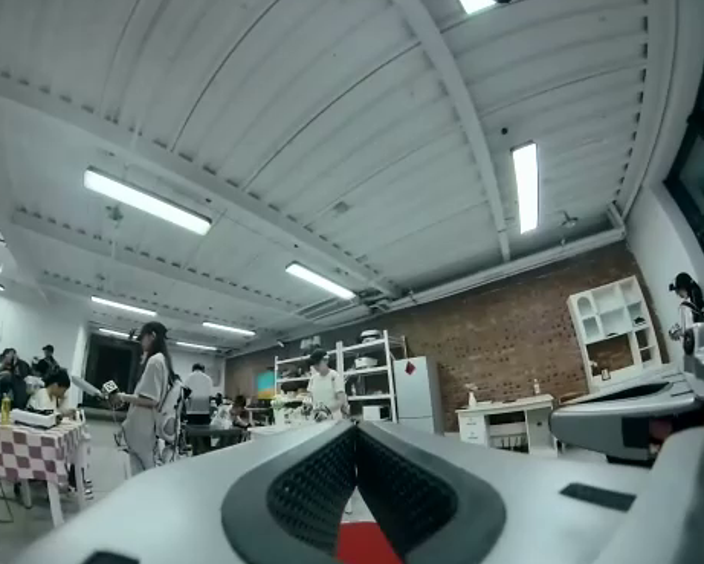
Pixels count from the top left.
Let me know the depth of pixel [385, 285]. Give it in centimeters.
Seen from the camera, pixel [385, 285] lies at a depth of 388 centimeters.
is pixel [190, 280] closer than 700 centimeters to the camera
yes
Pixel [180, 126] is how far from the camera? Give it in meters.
From where the picture was taken, pixel [180, 126] is about 1.41 meters away.
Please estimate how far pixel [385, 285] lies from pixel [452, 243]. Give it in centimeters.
Straight-line distance, pixel [385, 285] to pixel [452, 243]: 128 centimeters.
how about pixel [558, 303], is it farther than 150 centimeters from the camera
yes
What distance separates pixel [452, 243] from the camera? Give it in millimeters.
In camera coordinates, pixel [452, 243] has a depth of 3187 millimeters.
